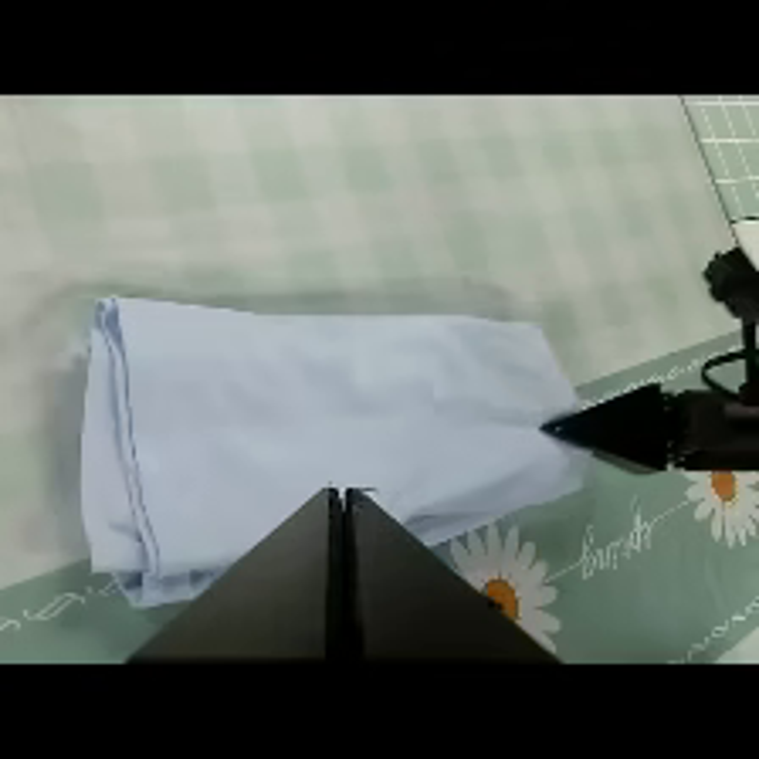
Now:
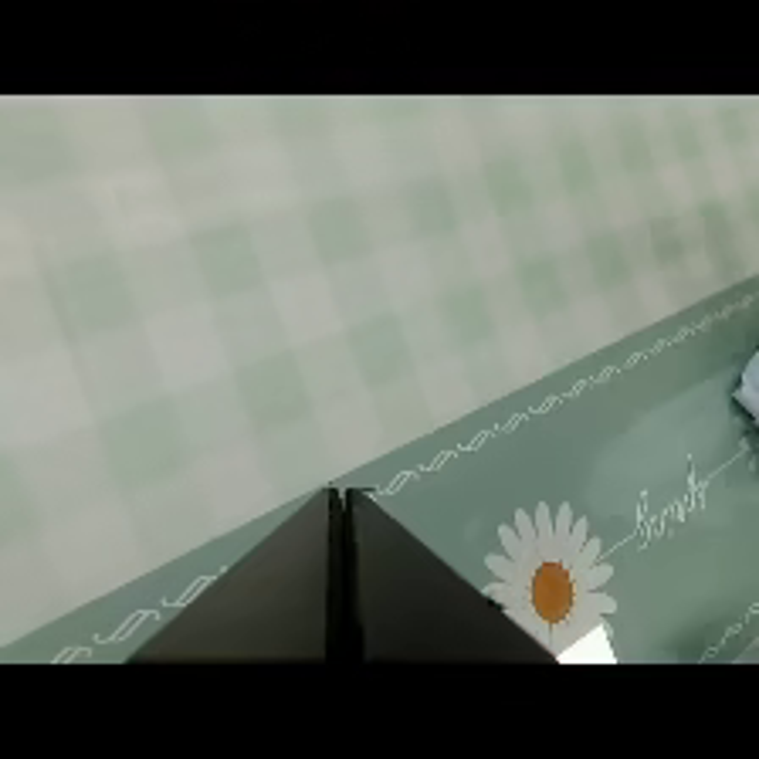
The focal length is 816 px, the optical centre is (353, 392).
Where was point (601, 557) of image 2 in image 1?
[547, 579]
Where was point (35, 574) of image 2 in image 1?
[39, 530]
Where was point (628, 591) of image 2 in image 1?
[572, 613]
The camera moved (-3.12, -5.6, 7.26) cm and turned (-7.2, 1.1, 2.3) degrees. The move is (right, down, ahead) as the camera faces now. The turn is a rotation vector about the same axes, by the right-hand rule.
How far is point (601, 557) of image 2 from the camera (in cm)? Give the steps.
Match in image 1: (547, 579)
Lens distortion: small
Without the rotation = (547, 579) rotated by (7.2, -1.1, -2.3) degrees = (532, 466)
Shift in y = 466 - 557 = -91 px
Pixels from centre = 466 - 392 = 74 px
Depth = (focal length * move down - pixels from centre * move ahead) / shift = (816 * (-5.6) - 74 * 7.26) / (-91) = (-4569.6 - 537.24) / (-91) = -5106.84 / (-91) = 56.1 cm
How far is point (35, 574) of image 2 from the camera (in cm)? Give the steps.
Match in image 1: (39, 530)
Lens distortion: small
Without the rotation = (39, 530) rotated by (7.2, -1.1, -2.3) degrees = (29, 440)
Shift in y = 440 - 574 = -134 px
Pixels from centre = 440 - 392 = 48 px
Depth = (focal length * move down - pixels from centre * move ahead) / shift = (816 * (-5.6) - 48 * 7.26) / (-134) = (-4569.6 - 348.48) / (-134) = -4918.08 / (-134) = 36.7 cm
